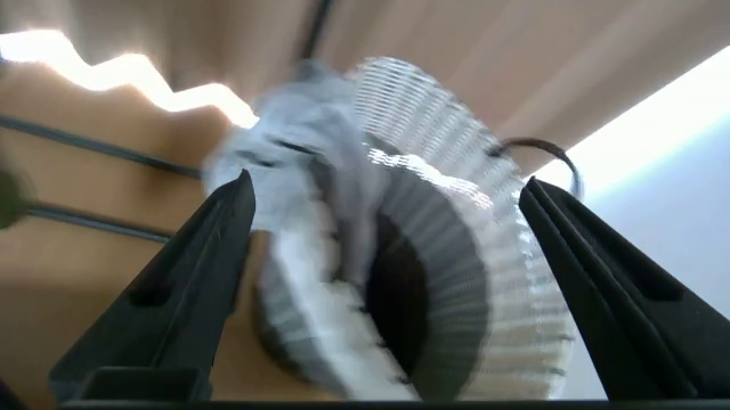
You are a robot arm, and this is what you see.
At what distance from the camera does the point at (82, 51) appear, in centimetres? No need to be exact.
66 centimetres.
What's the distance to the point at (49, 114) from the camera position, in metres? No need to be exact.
0.60 metres.
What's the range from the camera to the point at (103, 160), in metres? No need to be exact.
0.62 metres.
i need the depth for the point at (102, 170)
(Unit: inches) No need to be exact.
24 inches.
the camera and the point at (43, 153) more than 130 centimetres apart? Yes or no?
No.
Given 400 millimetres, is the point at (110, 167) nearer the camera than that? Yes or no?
No.
